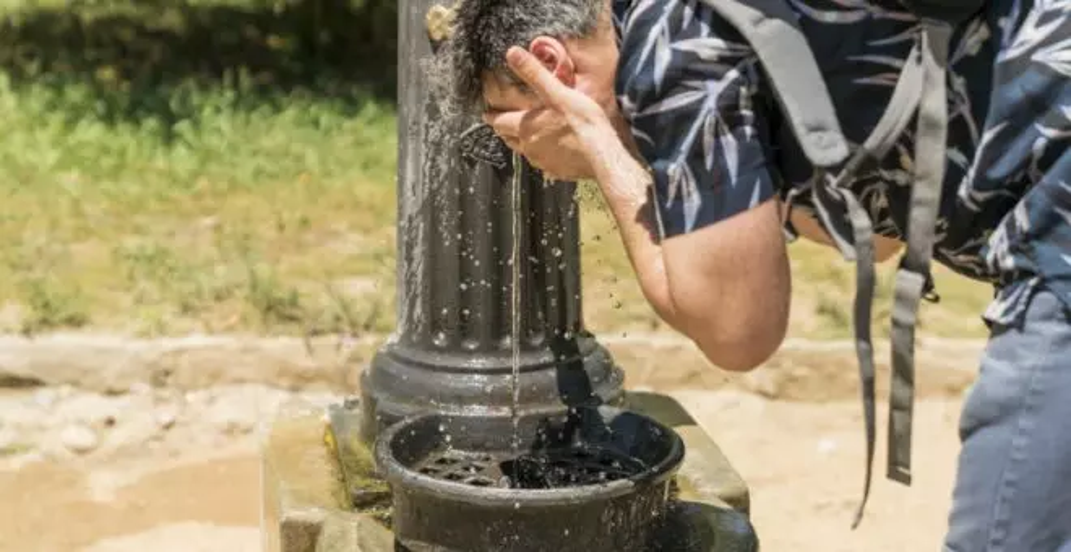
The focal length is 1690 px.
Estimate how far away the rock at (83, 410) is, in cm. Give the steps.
Edges: (57, 406), (117, 419)
Physical size ≈ 19.0 cm
Size in pixels = √((117 - 57)² + (419 - 406)²) = 61 px
Distance = focal length · physical size / size in pixels = 1690 · 19.0 / 61 = 526.4 cm
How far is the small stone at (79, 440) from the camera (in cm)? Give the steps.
Edges: (60, 439), (99, 439)
Physical size ≈ 12.1 cm
Size in pixels = 99 - 60 = 39 px
Distance = focal length · physical size / size in pixels = 1690 · 12.1 / 39 = 524.3 cm
